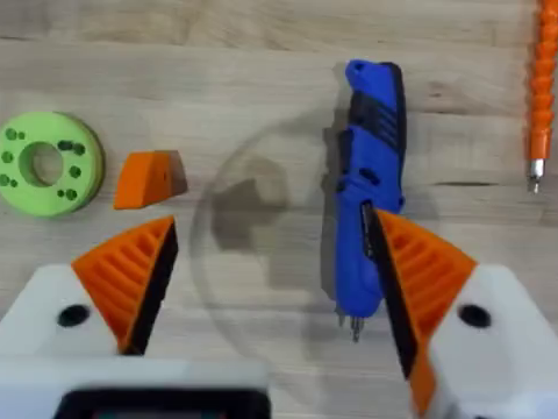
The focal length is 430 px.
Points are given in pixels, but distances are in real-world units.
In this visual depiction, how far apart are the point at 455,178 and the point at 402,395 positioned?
202 mm

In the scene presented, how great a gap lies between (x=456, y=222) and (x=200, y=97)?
0.248m

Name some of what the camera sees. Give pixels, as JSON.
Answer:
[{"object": "screwdriver", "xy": [364, 221]}]

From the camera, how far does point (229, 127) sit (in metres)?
0.365

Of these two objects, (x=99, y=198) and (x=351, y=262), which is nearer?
(x=351, y=262)

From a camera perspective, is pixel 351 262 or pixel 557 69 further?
pixel 557 69

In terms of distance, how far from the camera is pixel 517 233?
15.05 inches

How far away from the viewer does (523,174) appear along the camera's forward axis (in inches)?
14.84

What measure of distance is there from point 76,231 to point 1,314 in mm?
106

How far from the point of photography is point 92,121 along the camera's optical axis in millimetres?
362

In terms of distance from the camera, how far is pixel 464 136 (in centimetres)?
37.2

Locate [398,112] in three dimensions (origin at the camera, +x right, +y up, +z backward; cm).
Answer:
(9.2, 7.6, -33.3)

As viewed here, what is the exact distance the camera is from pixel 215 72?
1.180ft

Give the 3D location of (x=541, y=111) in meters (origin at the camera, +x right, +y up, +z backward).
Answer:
(0.216, 0.082, -0.359)

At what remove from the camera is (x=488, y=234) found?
38.2cm

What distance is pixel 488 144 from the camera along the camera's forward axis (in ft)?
1.224

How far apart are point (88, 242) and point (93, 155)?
8.1cm
